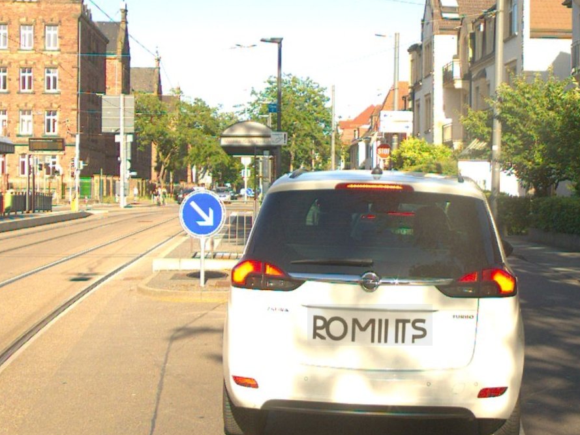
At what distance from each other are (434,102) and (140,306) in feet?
180

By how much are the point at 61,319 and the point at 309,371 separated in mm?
7168

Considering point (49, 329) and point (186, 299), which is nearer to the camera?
point (49, 329)

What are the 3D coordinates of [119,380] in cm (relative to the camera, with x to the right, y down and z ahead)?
(-136, 123, 848)

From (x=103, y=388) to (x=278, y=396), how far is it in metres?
2.79

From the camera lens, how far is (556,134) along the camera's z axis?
30.2m

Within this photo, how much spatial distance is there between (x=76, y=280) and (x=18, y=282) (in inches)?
35.5

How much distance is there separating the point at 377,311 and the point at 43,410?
2772 millimetres

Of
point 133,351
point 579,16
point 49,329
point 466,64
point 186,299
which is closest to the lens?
point 133,351

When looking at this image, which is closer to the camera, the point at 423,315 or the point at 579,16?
the point at 423,315

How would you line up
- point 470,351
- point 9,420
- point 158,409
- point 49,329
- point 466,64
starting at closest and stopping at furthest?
point 470,351 → point 9,420 → point 158,409 → point 49,329 → point 466,64

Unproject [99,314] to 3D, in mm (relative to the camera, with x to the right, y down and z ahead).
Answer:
(-2304, 1119, 12875)

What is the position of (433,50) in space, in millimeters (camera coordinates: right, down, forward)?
(9206, -10191, 67034)

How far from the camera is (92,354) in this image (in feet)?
32.3

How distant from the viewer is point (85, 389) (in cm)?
819

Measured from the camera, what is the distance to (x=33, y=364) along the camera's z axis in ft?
30.5

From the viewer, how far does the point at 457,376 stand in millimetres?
5702

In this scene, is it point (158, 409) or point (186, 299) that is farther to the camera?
point (186, 299)

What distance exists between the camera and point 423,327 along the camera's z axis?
19.3 feet

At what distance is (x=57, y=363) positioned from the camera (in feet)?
30.5

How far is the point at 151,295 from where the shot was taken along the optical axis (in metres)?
14.8

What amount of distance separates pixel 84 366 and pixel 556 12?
144 ft

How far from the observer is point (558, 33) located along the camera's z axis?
49236 mm
